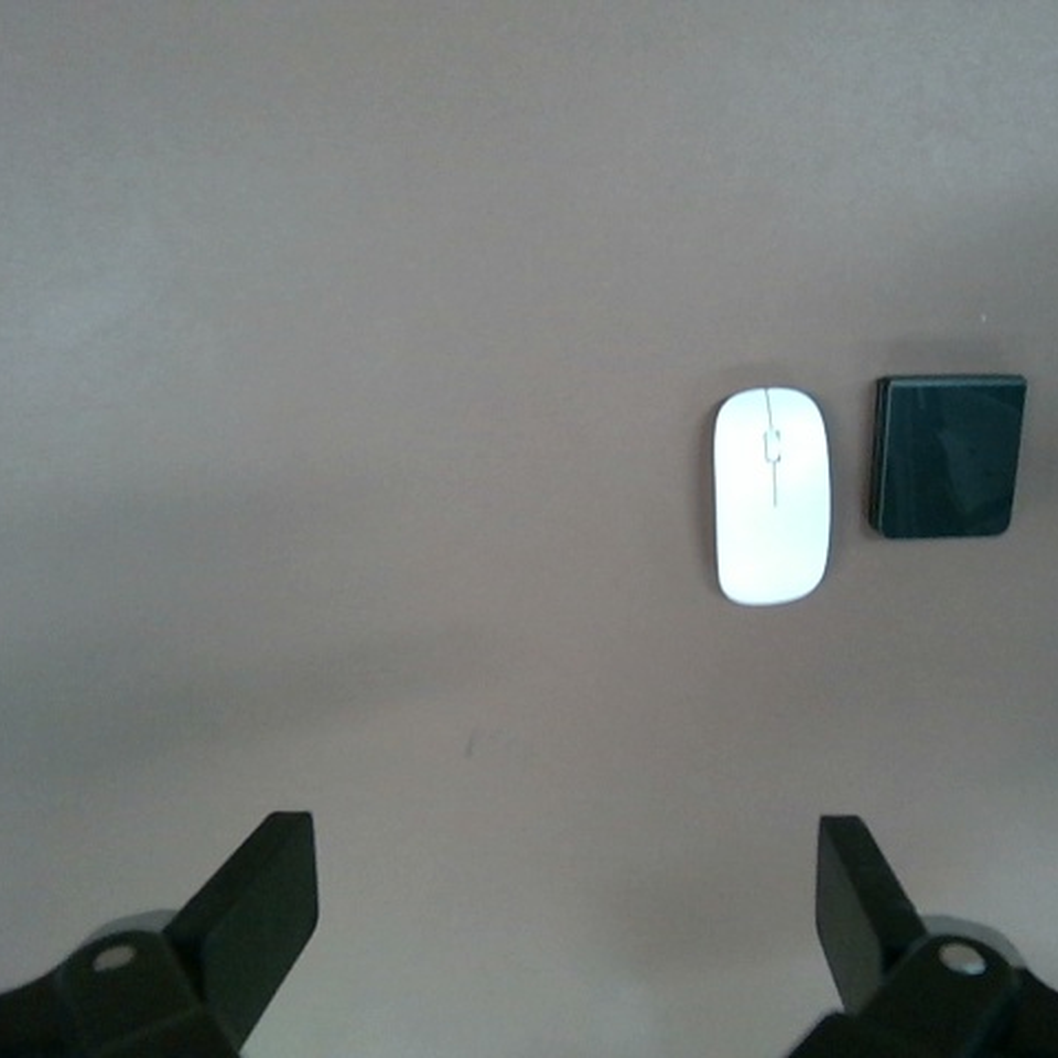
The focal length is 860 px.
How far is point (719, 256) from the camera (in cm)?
41.1
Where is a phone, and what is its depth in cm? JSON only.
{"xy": [948, 455], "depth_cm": 43.3}
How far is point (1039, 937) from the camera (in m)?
0.538
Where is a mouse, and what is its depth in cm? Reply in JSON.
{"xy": [768, 494], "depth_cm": 41.9}
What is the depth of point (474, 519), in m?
0.440
